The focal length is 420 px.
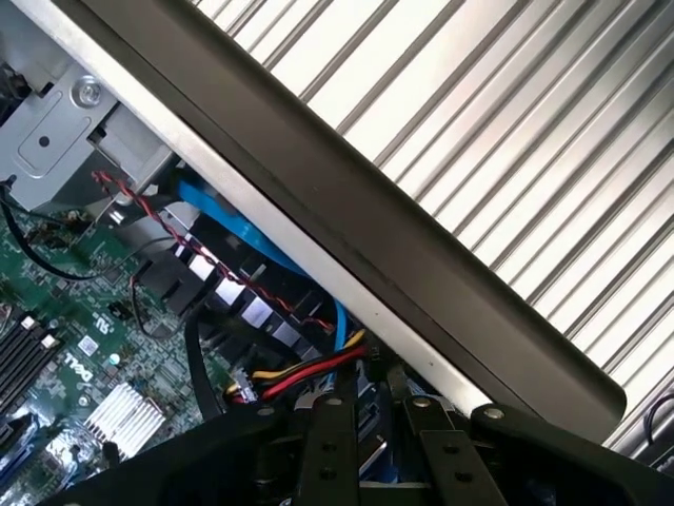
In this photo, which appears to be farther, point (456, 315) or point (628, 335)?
point (628, 335)

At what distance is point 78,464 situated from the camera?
1.039ft

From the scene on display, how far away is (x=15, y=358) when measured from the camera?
32.1cm

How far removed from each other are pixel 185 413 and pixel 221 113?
247mm

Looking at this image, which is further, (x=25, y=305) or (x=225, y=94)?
(x=25, y=305)

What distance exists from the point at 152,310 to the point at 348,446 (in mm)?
272

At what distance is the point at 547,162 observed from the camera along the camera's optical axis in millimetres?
319

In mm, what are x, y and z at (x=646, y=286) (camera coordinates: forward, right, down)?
(321, 242, 22)

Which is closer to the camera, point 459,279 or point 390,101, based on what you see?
point 459,279

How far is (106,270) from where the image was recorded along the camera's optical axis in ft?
1.036

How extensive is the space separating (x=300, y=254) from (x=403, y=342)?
5.2 centimetres

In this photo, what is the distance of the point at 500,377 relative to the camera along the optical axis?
156 millimetres

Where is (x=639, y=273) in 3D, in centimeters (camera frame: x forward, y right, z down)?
(32.0, 23.7, 1.3)

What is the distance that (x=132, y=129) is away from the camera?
0.233m

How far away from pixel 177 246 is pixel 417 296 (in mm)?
148

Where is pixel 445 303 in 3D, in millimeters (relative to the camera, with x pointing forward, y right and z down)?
(156, 41, 17)

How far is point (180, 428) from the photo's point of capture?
1.041 feet

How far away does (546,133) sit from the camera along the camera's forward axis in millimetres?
316

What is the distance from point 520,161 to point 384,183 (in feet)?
0.676

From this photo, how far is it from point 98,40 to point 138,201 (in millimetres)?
65

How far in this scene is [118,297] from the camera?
31.8cm
